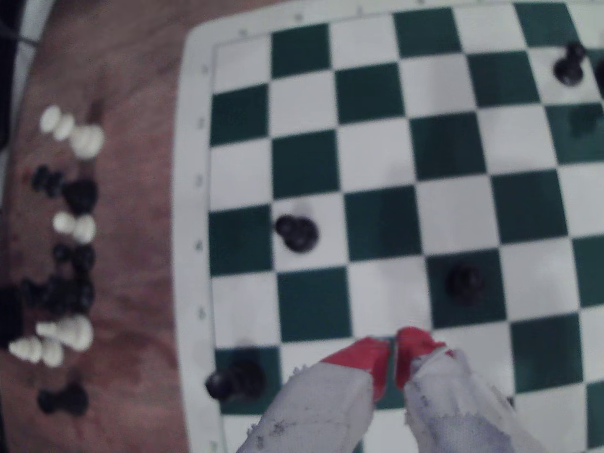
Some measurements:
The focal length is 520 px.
Q: The surface at (x=172, y=410) is how far from the camera? Answer in a sentence.
A: The distance from the camera to the surface at (x=172, y=410) is 26.2 centimetres.
Q: Which is closer to the camera if you compare the surface at (x=268, y=340) and the surface at (x=2, y=291)? Answer in a sentence.
A: When the surface at (x=268, y=340) and the surface at (x=2, y=291) are compared by distance to the camera, the closer is the surface at (x=268, y=340).
Q: Looking at this photo, is the surface at (x=199, y=130) farther from the camera than the surface at (x=602, y=101)? Answer yes or no.
A: Yes
Q: Guess how far the surface at (x=328, y=306) is from the lens. Answer in a sentence.
A: The scene depth at the surface at (x=328, y=306) is 25.1 centimetres.
Q: How far is the surface at (x=300, y=133) from me, looking through this camera? Answer in a sentence.
A: The surface at (x=300, y=133) lies at roughly 27.7 centimetres from the camera.
